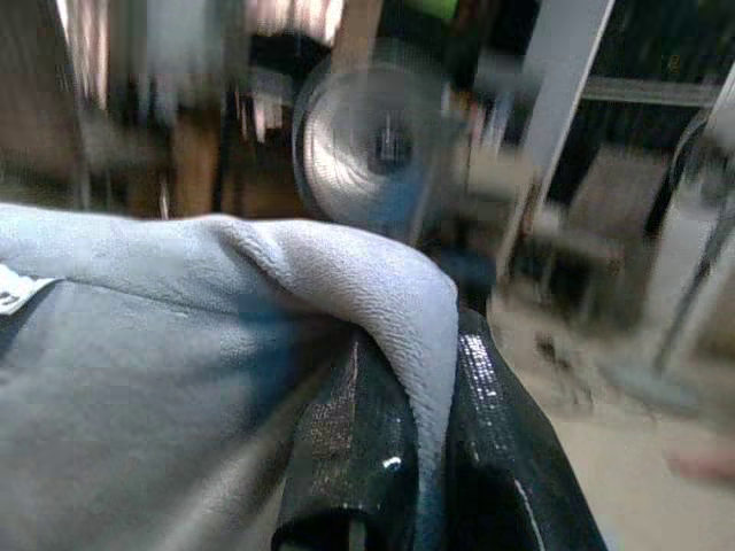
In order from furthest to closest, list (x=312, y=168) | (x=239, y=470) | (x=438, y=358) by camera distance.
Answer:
(x=312, y=168)
(x=239, y=470)
(x=438, y=358)

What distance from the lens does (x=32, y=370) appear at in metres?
0.10

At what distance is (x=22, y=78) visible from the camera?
1111 mm

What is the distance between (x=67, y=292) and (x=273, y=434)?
2.33 inches

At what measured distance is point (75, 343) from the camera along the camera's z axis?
101mm

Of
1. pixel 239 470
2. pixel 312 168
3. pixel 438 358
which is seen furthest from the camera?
pixel 312 168

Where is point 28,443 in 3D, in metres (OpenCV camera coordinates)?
(-0.072, 0.035, 0.099)

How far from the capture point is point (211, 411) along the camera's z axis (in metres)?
0.09

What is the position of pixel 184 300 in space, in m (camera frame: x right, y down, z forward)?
(-0.039, 0.004, 0.099)

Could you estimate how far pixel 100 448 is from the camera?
0.314ft

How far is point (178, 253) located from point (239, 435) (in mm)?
41

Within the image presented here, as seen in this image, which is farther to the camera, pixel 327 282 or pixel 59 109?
pixel 59 109

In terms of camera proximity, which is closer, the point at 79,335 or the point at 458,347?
the point at 458,347

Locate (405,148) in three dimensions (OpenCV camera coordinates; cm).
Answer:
(8.1, -29.7, 106.7)

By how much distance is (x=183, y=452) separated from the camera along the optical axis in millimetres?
92

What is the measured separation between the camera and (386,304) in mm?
71

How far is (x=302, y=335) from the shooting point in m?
0.10

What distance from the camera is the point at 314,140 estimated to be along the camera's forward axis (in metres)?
1.00

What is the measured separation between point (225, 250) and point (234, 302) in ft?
0.04

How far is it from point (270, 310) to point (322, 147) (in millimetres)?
961

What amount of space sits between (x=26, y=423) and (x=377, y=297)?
83 mm
